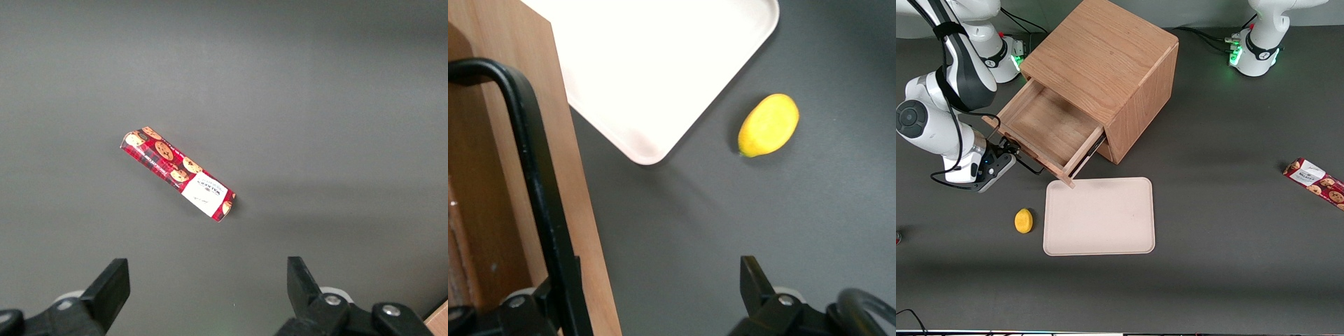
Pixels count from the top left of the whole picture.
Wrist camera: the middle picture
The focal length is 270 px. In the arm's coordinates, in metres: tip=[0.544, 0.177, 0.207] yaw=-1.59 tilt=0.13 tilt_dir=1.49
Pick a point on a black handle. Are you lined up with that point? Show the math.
Black handle: at (536, 175)
Going straight down, the gripper lands at: (690, 186)
Offset right in the image ≈ -0.037 m
Offset up in the image ≈ 0.056 m
Image right, in the arm's axes = (cos(yaw), sin(yaw)) = (cos(-1.59), sin(-1.59)) = (-0.019, -1.000)
Image up, in the arm's axes = (-sin(yaw), cos(yaw)) = (1.000, -0.019)
Move = offset right * image right + offset up * image up = -0.037 * (-0.019, -1.000) + 0.056 * (1.000, -0.019) = (0.057, 0.036) m
Target = tip + move = (0.544, 0.177) + (0.057, 0.036) = (0.601, 0.213) m
Length of the move = sqrt(0.057^2 + 0.036^2) = 0.067 m
Lined up (within 0.02 m)? 0.067 >= 0.02, so no
